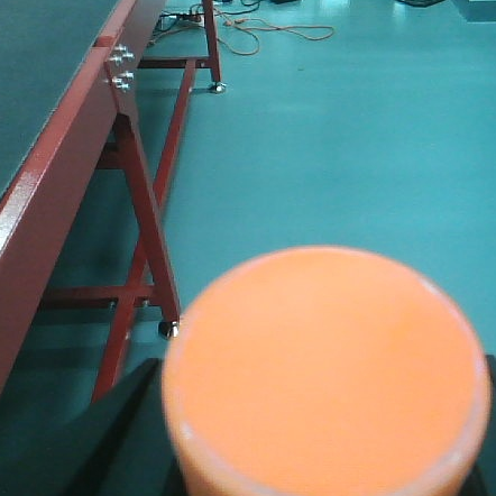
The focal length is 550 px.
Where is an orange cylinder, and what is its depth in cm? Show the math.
Position in the image: (325, 365)
Opposite edges: (162, 387), (490, 387)
Size in the image = 490 - 162 = 328 px
Real size ≈ 5.0 cm
Distance from the camera = focal length × real size / size in the image = 550 × 5.0 / 328 = 8.4 cm
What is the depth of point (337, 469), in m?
0.074
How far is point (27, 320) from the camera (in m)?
0.548
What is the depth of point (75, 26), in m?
1.009
